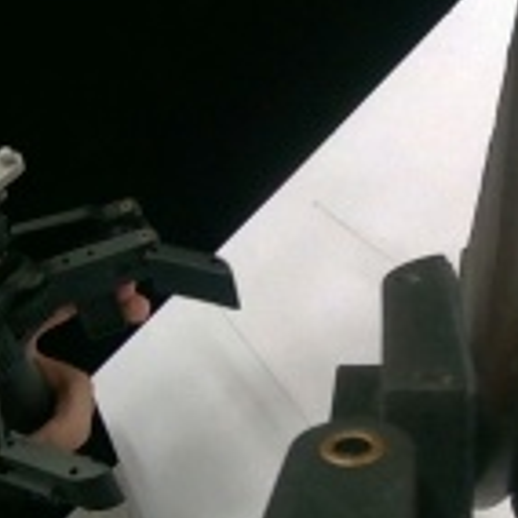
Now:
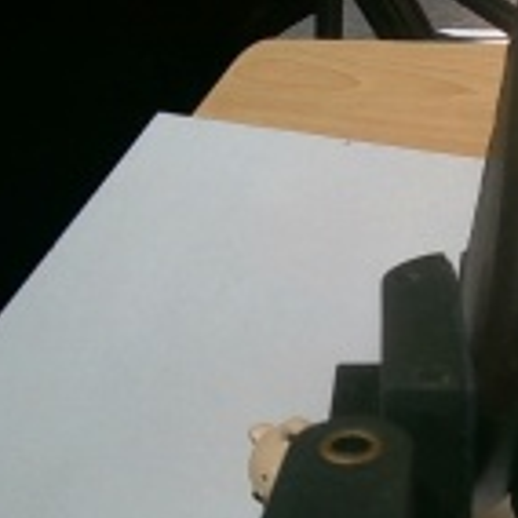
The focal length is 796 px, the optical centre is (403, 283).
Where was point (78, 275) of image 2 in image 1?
[479, 29]
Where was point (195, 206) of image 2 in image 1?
out of view
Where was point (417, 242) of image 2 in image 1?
out of view
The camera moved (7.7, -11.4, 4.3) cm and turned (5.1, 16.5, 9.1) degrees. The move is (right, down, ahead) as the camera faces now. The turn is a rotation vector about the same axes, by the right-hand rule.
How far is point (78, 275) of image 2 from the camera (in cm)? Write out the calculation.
Match in image 1: (479, 29)
Lens distortion: small
Corrected for the turn = (479, 29) rotated by (-5.1, -16.5, -9.1) degrees = (214, 110)
Shift in y = 110 - 275 = -165 px
Pixels from centre = 110 - 283 = -173 px
Depth = (focal length * move down - pixels from centre * move ahead) / shift = (796 * (-11.4) - (-173) * 4.3) / (-165) = (-9074.4 - (-743.9)) / (-165) = -8330.5 / (-165) = 50.5 cm
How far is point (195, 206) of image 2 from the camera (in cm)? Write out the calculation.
Match in image 1: out of view, so can't triangulate
Depth by eye ≈ 48.6 cm
